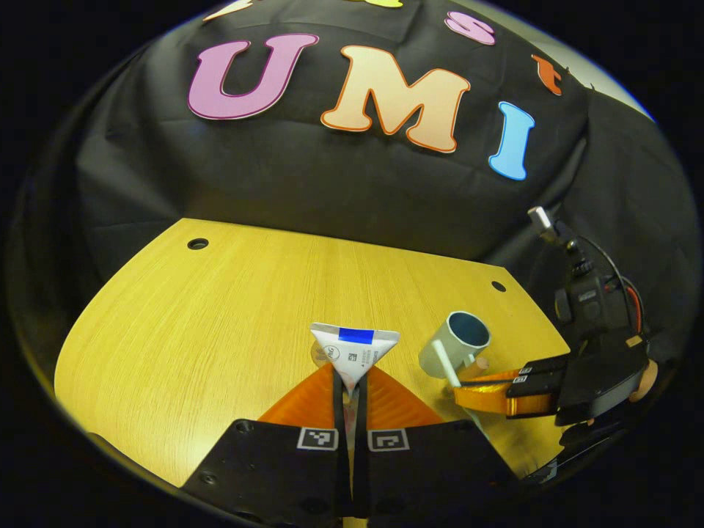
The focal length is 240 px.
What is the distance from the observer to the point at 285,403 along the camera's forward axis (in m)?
0.089

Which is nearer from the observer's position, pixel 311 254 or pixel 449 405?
pixel 449 405

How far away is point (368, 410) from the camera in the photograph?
8.8 centimetres

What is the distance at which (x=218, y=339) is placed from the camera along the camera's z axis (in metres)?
0.303

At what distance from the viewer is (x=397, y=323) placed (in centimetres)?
43.0

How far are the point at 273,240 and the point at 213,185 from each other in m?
0.236

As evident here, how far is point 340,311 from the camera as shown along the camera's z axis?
1.397 ft

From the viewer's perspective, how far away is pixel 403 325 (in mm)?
425

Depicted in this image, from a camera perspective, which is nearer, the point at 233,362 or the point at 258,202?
the point at 233,362

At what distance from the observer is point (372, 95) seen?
0.393 m

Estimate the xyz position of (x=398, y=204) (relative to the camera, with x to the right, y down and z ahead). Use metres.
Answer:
(0.121, -0.176, 0.587)

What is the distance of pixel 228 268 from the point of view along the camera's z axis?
448 mm

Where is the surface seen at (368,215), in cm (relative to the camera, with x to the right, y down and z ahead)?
(4.3, -14.4, 60.4)

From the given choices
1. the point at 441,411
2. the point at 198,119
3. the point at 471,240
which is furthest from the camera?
the point at 471,240

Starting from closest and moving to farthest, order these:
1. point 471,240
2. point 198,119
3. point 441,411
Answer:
point 441,411 → point 198,119 → point 471,240

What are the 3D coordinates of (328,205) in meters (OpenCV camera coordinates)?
(-0.060, -0.168, 0.576)

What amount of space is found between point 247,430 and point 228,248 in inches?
20.60

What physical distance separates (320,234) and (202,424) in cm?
56.0

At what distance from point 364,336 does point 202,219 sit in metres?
0.644

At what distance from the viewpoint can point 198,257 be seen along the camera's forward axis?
0.448m

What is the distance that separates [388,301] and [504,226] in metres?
0.510

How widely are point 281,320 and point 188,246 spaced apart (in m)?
0.332

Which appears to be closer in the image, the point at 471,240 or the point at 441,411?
the point at 441,411
